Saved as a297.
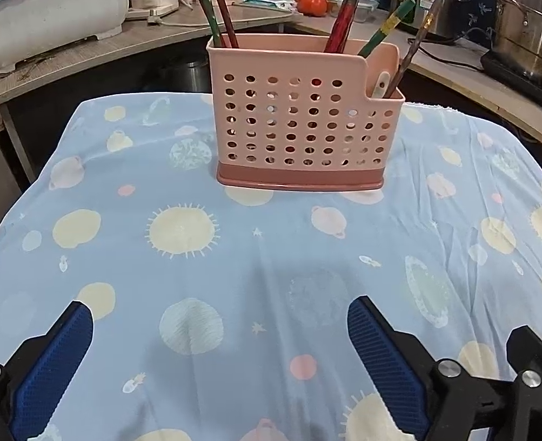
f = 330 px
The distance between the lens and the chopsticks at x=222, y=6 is 27.0 cm.
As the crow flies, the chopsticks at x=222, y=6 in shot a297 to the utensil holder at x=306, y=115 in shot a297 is 13.5 cm.
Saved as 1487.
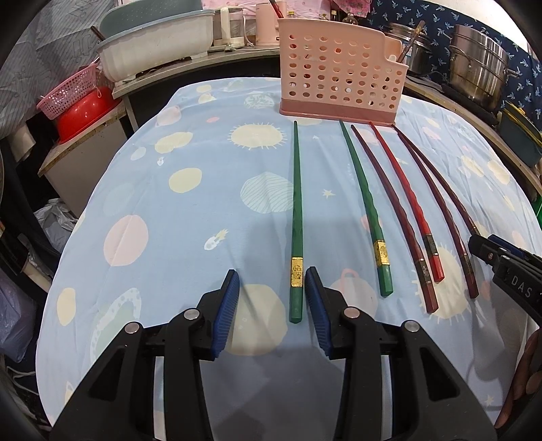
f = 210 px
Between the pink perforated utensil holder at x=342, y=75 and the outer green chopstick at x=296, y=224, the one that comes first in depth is the outer green chopstick.
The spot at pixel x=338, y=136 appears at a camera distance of 23.4 cm.
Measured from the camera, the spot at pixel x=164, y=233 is 14.6 cm away.
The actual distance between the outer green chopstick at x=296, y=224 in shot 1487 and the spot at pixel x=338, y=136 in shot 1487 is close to 14.9 cm.
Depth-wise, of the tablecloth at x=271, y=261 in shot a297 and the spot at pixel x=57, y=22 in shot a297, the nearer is the tablecloth at x=271, y=261 in shot a297.
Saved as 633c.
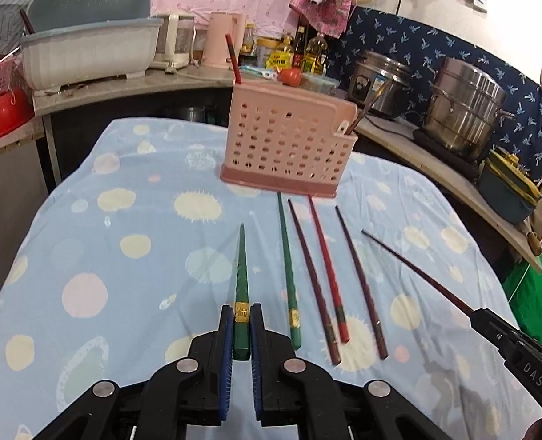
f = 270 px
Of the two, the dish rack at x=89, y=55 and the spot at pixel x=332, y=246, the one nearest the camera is the spot at pixel x=332, y=246.
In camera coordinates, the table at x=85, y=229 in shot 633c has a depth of 26.2 cm.
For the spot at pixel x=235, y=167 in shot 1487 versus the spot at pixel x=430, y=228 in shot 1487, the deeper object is the spot at pixel x=235, y=167 in shot 1487.
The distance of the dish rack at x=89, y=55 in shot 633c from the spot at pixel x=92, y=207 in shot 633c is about 51.9 cm.
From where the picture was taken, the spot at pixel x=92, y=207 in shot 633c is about 29.1 cm away.
